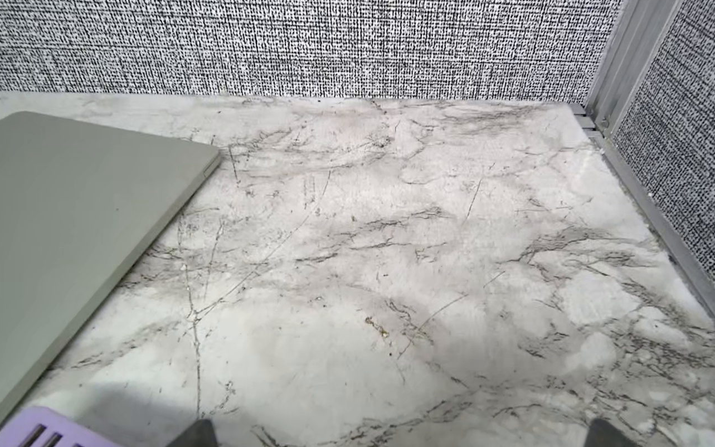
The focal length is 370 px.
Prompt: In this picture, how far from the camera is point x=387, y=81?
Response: about 45.4 centimetres

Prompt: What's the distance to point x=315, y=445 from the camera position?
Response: about 20.0 centimetres

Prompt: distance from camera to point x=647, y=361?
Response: about 21.8 centimetres

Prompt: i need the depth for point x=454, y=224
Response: about 30.7 centimetres

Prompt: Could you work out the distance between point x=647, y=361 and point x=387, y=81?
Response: about 37.0 centimetres

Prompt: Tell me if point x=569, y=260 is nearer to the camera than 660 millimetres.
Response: yes

